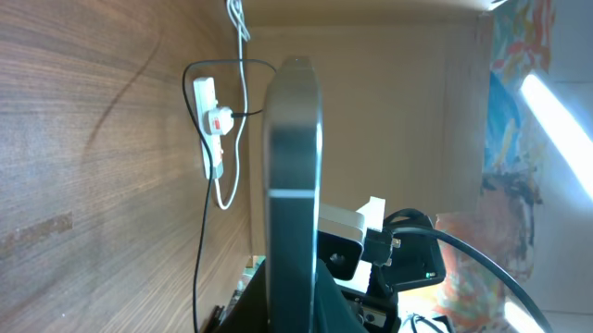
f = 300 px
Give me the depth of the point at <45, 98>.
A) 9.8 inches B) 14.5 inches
A) 9.8 inches

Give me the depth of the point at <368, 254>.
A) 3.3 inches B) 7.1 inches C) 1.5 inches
B) 7.1 inches

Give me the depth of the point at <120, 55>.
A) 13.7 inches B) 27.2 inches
A) 13.7 inches

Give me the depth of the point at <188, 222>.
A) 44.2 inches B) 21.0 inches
B) 21.0 inches

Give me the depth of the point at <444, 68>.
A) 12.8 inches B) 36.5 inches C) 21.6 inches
B) 36.5 inches

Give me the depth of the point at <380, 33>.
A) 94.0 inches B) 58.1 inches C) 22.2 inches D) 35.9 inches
D) 35.9 inches

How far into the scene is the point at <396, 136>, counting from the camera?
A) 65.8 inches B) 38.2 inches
B) 38.2 inches

